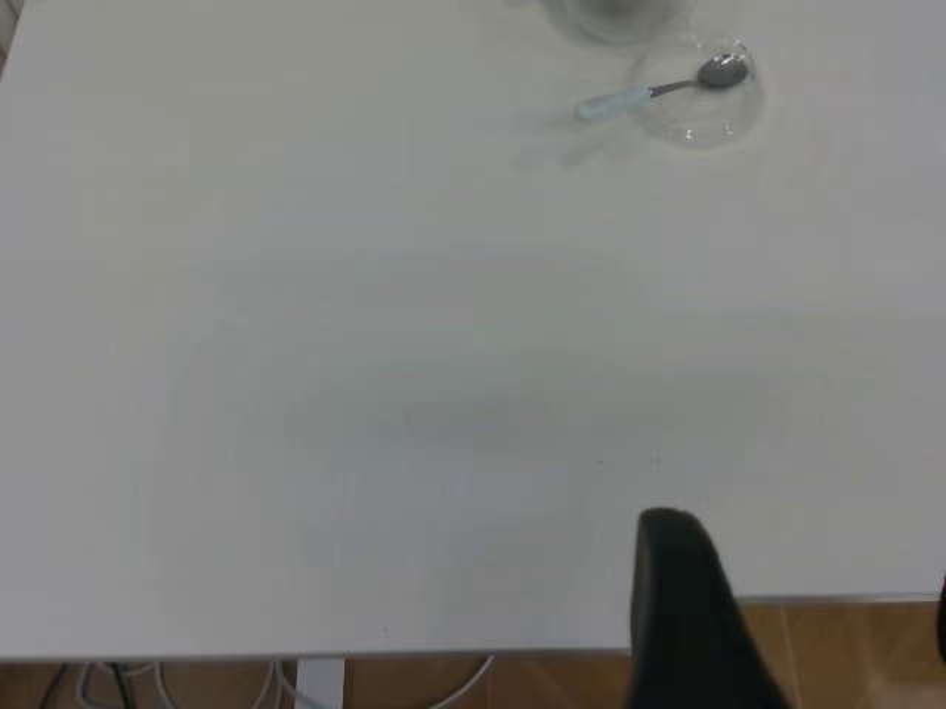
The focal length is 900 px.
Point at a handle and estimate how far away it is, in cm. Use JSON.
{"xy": [636, 99], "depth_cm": 59.9}
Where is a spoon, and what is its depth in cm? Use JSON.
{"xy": [725, 70], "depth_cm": 60.6}
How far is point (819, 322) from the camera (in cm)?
52.8
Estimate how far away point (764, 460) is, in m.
0.49
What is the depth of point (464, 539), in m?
0.47
